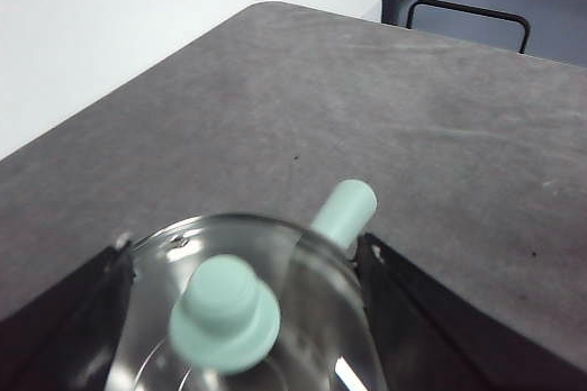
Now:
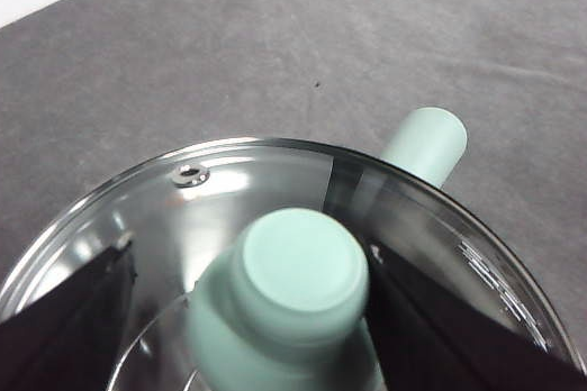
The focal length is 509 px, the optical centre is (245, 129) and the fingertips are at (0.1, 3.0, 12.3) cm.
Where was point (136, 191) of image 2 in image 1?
[144, 255]
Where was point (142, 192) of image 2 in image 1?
[148, 255]
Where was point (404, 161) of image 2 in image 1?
[323, 223]
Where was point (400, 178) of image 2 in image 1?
[310, 236]
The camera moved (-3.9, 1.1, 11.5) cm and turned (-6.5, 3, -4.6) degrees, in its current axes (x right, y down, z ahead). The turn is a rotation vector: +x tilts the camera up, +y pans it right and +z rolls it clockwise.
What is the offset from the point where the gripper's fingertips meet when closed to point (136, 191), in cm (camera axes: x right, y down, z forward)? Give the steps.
In image 1: (144, 255)
Lens distortion: small, but the shift is too small to rely on once the turn is undone
Depth by eye ~ 17.7 cm
Right of the camera = (x - centre x) * depth / focal length = (136 - 245) * 17.7 / 509 = -3.8 cm
Down from the camera = (y - centre y) * depth / focal length = (191 - 129) * 17.7 / 509 = 2.2 cm
Offset = (right, down, depth) - fingertips = (-3.8, 2.2, 17.7) - (0.1, 3.0, 12.3) = (-3.9, -0.8, 5.4) cm
Between the fingers? no
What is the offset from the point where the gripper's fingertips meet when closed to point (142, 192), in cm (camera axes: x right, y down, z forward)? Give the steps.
In image 1: (148, 255)
Lens distortion: small, but the shift is too small to rely on once the turn is undone
Depth by eye ~ 17.8 cm
Right of the camera = (x - centre x) * depth / focal length = (142 - 245) * 17.8 / 509 = -3.6 cm
Down from the camera = (y - centre y) * depth / focal length = (192 - 129) * 17.8 / 509 = 2.2 cm
Offset = (right, down, depth) - fingertips = (-3.6, 2.2, 17.8) - (0.1, 3.0, 12.3) = (-3.7, -0.8, 5.5) cm
Between the fingers? no
